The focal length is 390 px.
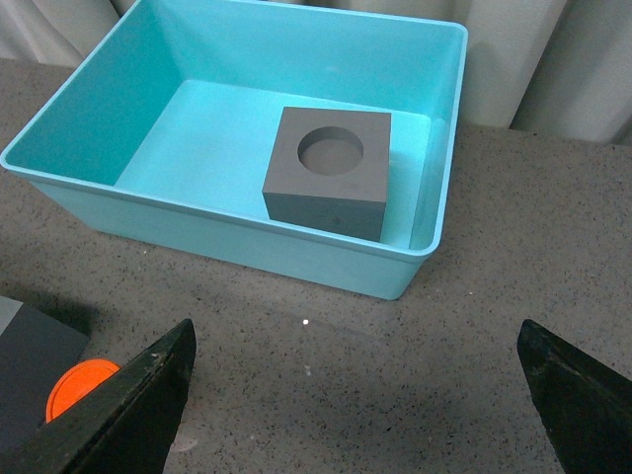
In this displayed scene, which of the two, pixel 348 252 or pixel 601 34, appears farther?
pixel 601 34

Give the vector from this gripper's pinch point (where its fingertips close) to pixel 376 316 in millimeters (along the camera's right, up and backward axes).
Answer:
(41, -38, -218)

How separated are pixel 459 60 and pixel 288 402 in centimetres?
30.0

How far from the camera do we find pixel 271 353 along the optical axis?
1.008 ft

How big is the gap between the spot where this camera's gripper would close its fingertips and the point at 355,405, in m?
0.209

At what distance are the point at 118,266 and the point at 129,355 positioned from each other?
3.38 inches

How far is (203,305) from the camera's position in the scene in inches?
12.99

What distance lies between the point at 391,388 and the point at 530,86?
0.348 metres

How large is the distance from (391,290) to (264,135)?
22.6 cm

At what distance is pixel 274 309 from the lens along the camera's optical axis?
32.5 centimetres

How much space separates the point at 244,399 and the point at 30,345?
152mm

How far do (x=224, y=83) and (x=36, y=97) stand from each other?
0.774ft

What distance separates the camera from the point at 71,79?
0.331 m

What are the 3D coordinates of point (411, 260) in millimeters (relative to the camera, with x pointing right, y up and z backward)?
(58, -11, -240)

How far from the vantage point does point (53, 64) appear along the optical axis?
51.1 centimetres

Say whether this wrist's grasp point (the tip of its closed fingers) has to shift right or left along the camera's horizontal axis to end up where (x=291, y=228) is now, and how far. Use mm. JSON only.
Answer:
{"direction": "left", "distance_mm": 23}

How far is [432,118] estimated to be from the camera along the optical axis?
0.420 metres

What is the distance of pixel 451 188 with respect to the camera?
380 millimetres

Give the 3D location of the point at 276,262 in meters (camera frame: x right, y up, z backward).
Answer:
(-0.032, -0.016, -0.309)

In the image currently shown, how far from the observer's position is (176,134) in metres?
0.431

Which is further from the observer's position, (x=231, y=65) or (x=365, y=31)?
(x=231, y=65)

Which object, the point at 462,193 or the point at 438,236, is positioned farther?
the point at 462,193

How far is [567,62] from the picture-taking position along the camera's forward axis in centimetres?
37.8

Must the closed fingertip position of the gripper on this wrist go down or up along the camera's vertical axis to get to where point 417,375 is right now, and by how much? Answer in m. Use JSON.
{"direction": "down", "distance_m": 0.078}

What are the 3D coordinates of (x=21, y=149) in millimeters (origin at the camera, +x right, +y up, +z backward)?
(-227, 71, -298)

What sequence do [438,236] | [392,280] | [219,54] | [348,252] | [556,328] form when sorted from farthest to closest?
[219,54] → [556,328] → [392,280] → [348,252] → [438,236]

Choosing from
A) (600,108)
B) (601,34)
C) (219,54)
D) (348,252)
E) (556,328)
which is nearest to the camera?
(348,252)
